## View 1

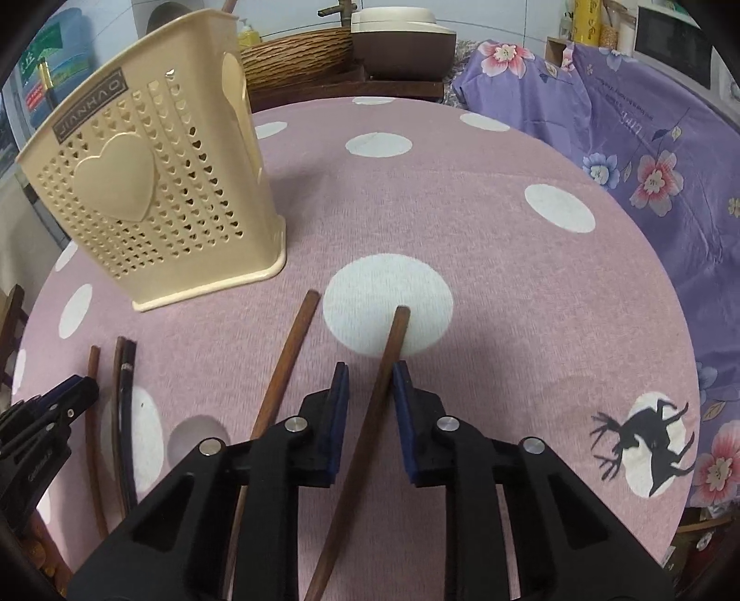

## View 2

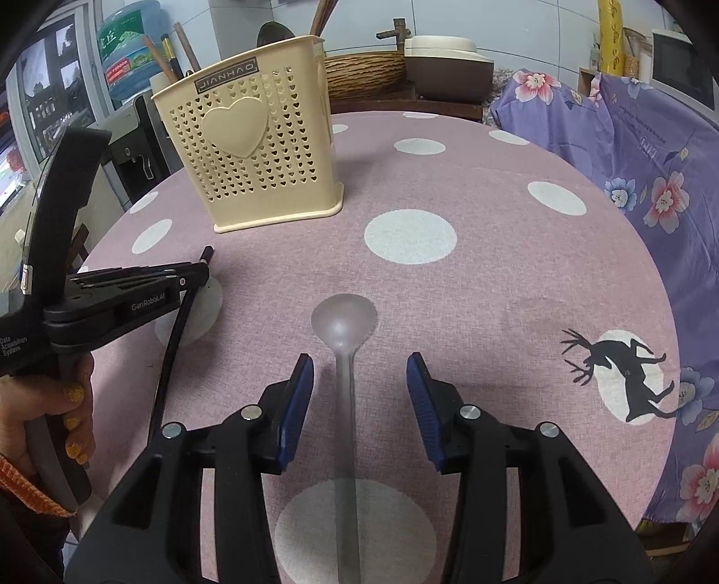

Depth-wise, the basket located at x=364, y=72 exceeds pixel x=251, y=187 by 0.374 m.
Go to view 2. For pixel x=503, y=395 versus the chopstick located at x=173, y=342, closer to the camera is pixel x=503, y=395.
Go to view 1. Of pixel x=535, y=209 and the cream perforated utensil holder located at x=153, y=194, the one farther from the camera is pixel x=535, y=209.
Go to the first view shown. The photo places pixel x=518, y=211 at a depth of 0.196 m.
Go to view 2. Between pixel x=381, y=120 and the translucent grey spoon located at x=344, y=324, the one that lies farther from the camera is pixel x=381, y=120.
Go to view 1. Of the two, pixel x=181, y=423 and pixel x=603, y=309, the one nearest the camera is pixel x=181, y=423.
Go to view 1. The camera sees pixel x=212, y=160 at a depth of 0.102 m.
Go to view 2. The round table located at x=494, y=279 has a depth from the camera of 0.168 m.
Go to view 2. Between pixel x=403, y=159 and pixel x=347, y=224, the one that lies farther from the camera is pixel x=403, y=159.
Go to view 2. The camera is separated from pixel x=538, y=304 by 0.150 m.
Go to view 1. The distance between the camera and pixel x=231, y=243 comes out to 0.145 m.
